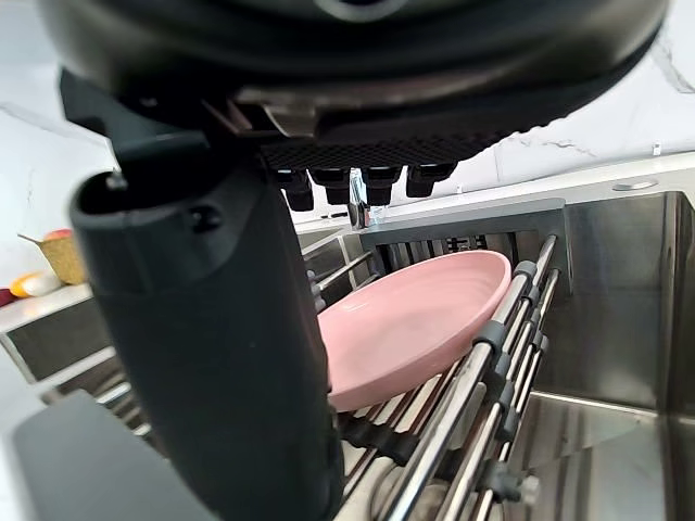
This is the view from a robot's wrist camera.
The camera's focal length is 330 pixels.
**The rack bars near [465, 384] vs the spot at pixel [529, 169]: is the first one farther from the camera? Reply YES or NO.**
NO

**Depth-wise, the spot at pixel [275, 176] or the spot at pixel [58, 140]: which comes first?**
the spot at pixel [275, 176]

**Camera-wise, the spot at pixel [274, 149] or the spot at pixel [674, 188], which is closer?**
the spot at pixel [274, 149]

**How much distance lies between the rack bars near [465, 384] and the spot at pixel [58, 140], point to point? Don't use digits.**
one hundred twenty-one centimetres

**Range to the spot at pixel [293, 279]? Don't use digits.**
six centimetres

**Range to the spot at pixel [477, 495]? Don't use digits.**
thirteen centimetres

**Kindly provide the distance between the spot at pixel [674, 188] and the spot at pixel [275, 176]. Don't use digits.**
thirty centimetres

